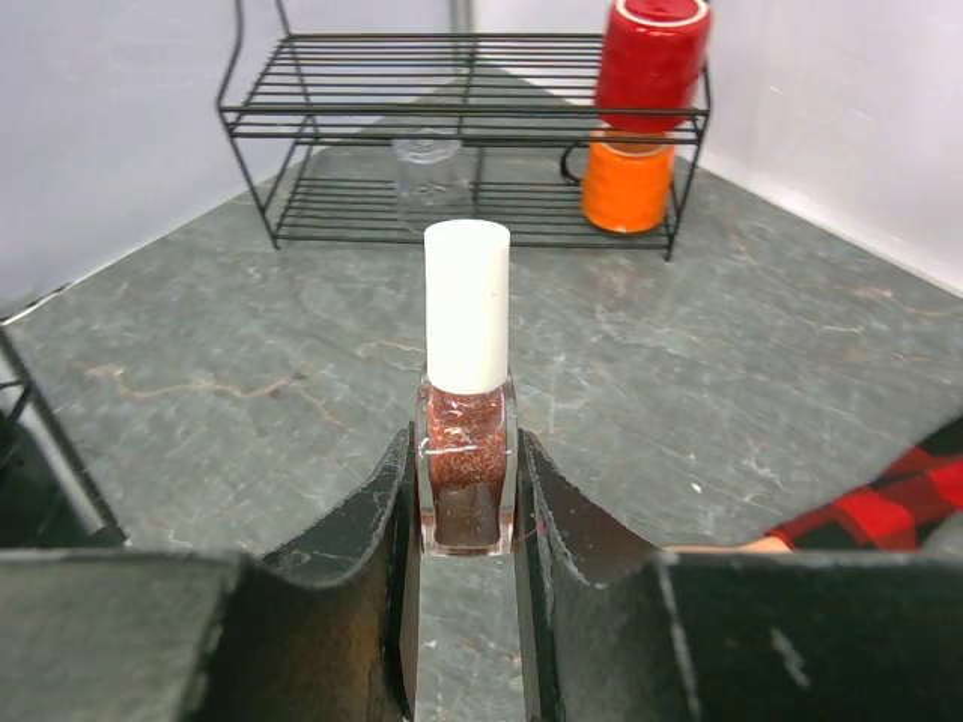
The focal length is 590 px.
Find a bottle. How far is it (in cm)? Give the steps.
Location: (467, 417)
Opposite edges: (466, 220), (466, 554)
Apparent span = 554 − 220 = 334 px
Real span ≈ 6.6 cm
Depth = focal length × real span / apparent span = 590 × 6.6 / 334 = 11.7 cm
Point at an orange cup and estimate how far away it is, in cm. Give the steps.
Location: (626, 181)
Opposite edges: (585, 175), (670, 189)
Apparent span = √((670 − 585)² + (189 − 175)²) = 86 px
Real span ≈ 8.5 cm
Depth = focal length × real span / apparent span = 590 × 8.5 / 86 = 58.3 cm
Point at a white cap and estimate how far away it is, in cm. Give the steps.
Location: (467, 251)
Opposite edges: (467, 220), (467, 394)
Apparent span = 394 − 220 = 174 px
Real span ≈ 3.2 cm
Depth = focal length × real span / apparent span = 590 × 3.2 / 174 = 10.9 cm
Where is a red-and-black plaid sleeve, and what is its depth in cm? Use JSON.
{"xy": [891, 515], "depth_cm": 39.0}
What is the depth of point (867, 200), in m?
0.61
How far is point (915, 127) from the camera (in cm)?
54.1
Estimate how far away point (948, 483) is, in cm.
40.4
